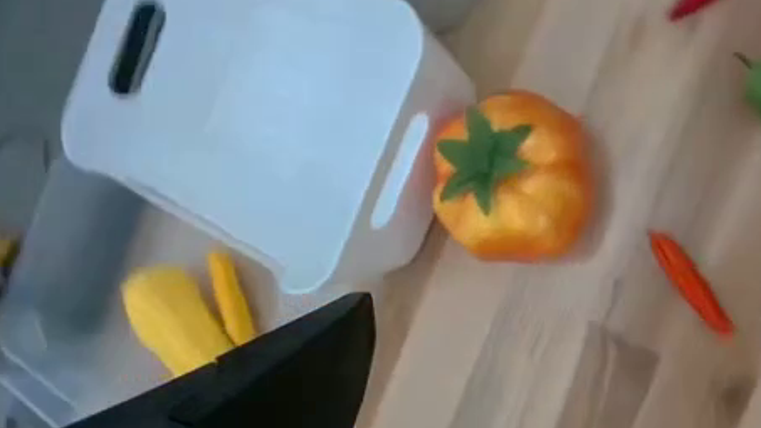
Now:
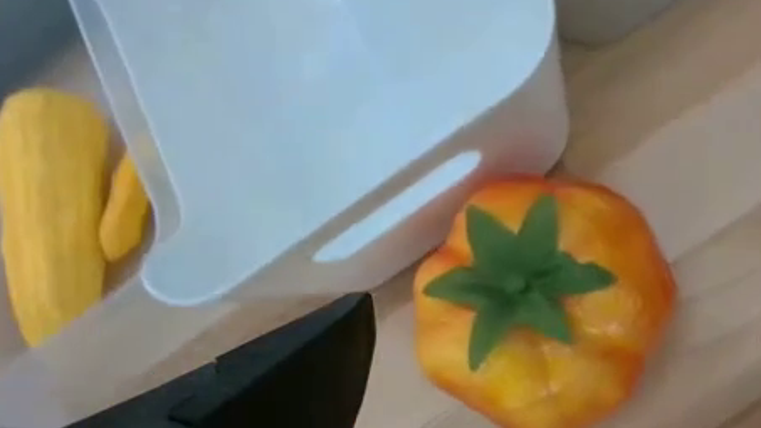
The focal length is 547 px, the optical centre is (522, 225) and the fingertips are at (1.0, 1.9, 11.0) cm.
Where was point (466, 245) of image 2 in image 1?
[447, 164]
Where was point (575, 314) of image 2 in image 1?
[523, 155]
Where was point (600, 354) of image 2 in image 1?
[550, 168]
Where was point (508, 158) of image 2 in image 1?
[444, 108]
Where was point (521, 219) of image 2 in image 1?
[466, 130]
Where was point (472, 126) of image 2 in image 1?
[409, 98]
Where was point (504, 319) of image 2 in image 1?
[489, 184]
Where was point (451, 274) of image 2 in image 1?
[448, 183]
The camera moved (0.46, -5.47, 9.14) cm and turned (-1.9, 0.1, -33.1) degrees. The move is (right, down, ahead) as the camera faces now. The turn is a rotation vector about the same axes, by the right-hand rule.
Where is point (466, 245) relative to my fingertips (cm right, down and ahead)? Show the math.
In image 1: (447, 164)
Lens distortion: small
Corrected for the turn = (447, 164) rotated by (1.9, -0.1, 33.1) degrees = (497, 115)
Parallax in y = 115 - 245 = -130 px
Pixels from centre = 115 - 225 = -110 px
Depth = (focal length * move down - pixels from centre * move ahead) / parallax = (547 * (-5.47) - (-110) * 9.14) / (-130) = (-2992.09 - (-1005.4)) / (-130) = -1986.69 / (-130) = 15.3 cm
Right of the camera = (x - centre x) * depth / focal length = (466 - 522) * 15.3 / 547 = -1.6 cm
Down from the camera = (y - centre y) * depth / focal length = (245 - 225) * 15.3 / 547 = 0.6 cm
Offset = (right, down, depth) - fingertips = (-1.6, 0.6, 15.3) - (1.0, 1.9, 11.0) = (-2.6, -1.3, 4.3) cm
Would closing now pinch that exact spot? no
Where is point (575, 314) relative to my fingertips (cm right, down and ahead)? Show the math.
In image 1: (523, 155)
Lens distortion: small
Corrected for the turn = (523, 155) rotated by (1.9, -0.1, 33.1) degrees = (565, 149)
Parallax in y = 149 - 314 = -165 px
Pixels from centre = 149 - 225 = -76 px
Depth = (focal length * move down - pixels from centre * move ahead) / parallax = (547 * (-5.47) - (-76) * 9.14) / (-165) = (-2992.09 - (-694.64)) / (-165) = -2297.45 / (-165) = 13.9 cm
Right of the camera = (x - centre x) * depth / focal length = (575 - 522) * 13.9 / 547 = 1.3 cm
Down from the camera = (y - centre y) * depth / focal length = (314 - 225) * 13.9 / 547 = 2.3 cm
Offset = (right, down, depth) - fingertips = (1.3, 2.3, 13.9) - (1.0, 1.9, 11.0) = (0.3, 0.4, 2.9) cm
Would closing now pinch that exact spot? no
